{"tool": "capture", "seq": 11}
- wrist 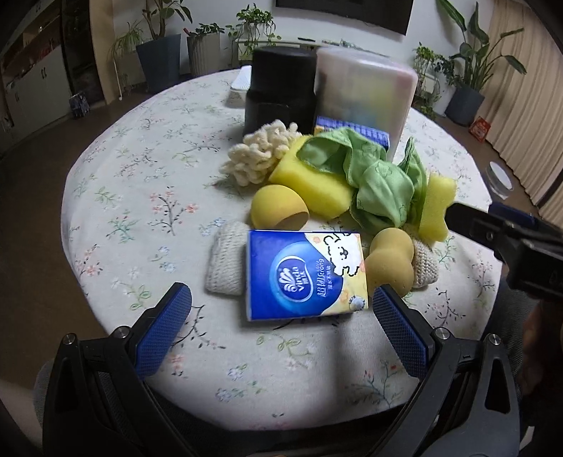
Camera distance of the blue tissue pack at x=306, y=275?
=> About 4.8 in
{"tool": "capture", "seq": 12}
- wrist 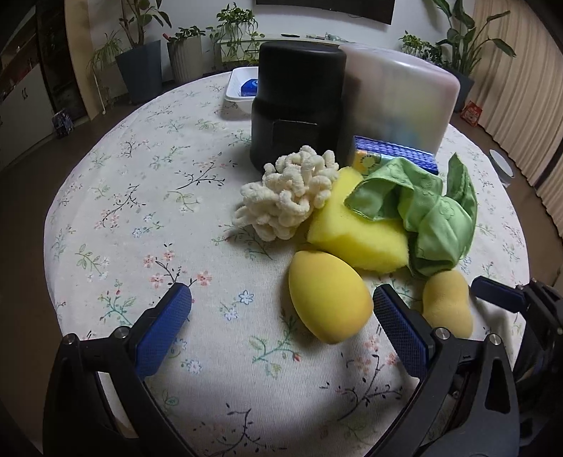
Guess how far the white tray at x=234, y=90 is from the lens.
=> About 10.7 in
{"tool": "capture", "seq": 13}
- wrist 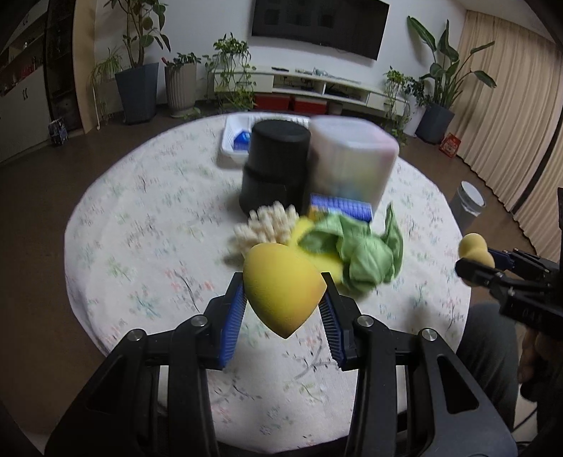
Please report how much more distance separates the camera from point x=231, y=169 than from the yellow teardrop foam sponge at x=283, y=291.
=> About 10.2 in
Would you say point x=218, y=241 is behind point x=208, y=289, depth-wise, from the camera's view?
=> Yes
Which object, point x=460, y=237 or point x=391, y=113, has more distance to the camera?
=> Point x=391, y=113
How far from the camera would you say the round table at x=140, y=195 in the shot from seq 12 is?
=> About 7.0 in
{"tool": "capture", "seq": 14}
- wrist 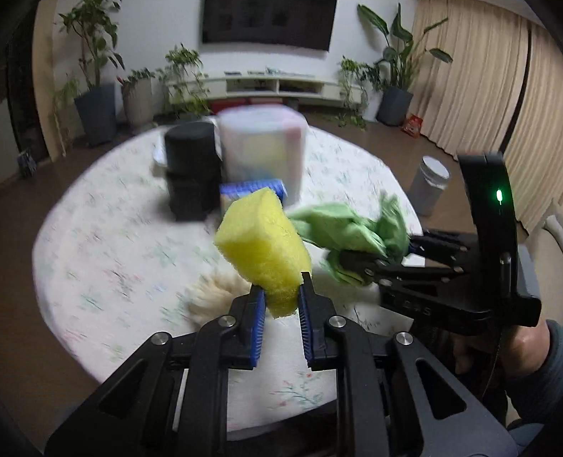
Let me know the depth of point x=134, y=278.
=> About 8.1 in
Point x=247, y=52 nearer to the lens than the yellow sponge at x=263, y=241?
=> No
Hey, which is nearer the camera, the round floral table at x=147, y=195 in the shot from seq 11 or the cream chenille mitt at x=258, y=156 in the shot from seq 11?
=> The cream chenille mitt
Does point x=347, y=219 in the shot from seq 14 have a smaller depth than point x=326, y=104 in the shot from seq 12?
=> No
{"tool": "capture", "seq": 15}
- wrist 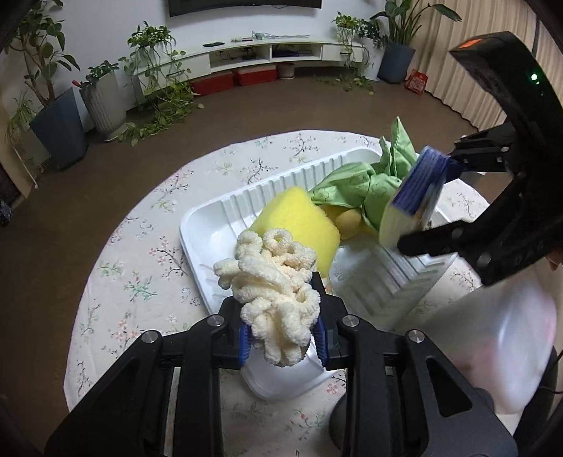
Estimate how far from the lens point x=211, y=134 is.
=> About 44.7 in
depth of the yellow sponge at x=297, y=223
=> About 6.3 in
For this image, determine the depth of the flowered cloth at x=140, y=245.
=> About 8.6 in
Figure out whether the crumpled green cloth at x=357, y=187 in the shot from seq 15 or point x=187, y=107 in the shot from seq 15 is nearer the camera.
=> The crumpled green cloth at x=357, y=187 in the shot from seq 15
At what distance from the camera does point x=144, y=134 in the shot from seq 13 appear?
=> About 54.9 in
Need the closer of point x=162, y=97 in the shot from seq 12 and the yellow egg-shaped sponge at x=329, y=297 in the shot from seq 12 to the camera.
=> The yellow egg-shaped sponge at x=329, y=297 in the shot from seq 12
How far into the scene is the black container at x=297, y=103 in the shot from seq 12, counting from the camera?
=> About 5.5 in
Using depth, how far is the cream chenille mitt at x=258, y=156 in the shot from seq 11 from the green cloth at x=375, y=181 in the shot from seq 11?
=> About 3.7 in
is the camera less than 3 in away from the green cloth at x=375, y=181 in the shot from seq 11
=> No
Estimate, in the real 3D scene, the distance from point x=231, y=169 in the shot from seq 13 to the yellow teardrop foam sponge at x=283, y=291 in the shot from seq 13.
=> About 11.8 in
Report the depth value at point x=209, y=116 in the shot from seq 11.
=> About 11.3 in
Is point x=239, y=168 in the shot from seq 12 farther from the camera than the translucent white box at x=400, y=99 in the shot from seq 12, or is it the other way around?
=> Point x=239, y=168 in the shot from seq 12
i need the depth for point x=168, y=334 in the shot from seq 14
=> About 2.6 in
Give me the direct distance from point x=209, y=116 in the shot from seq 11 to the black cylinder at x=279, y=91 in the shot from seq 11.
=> About 5.8 in
